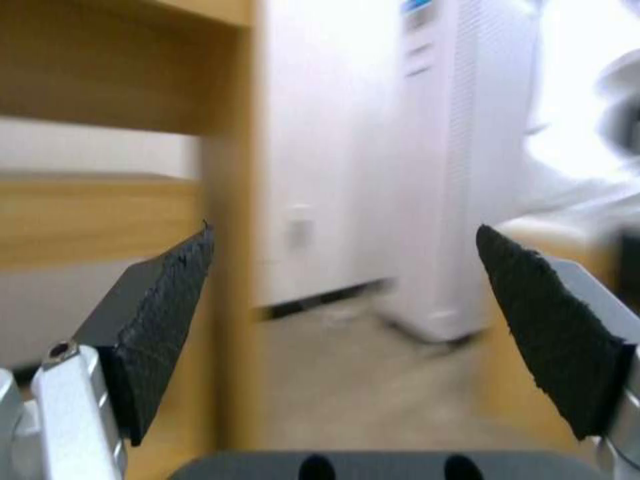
How far off is the surface at x=293, y=121 from whoever took this picture? Measure in metres.
1.44
How far off is the surface at x=427, y=183 from whoever took this picture? Measure in metres.
1.21
How far off is the surface at x=21, y=193 from whoever took this picture? Measure in metres.
0.44
How far off is the surface at x=270, y=78 from whoever took this picture? Measure in metres.
1.36
How far off is the surface at x=374, y=327 from whoever took this picture? Measure in metres.
1.46
How far off is the surface at x=456, y=123 from whoever took this picture? Measure in metres.
1.09
At what distance from the camera does the surface at x=404, y=392 appear? Measure in metres.
1.05
The surface at x=404, y=392 from the surface at x=270, y=78, distance? Measure in metres.
1.05
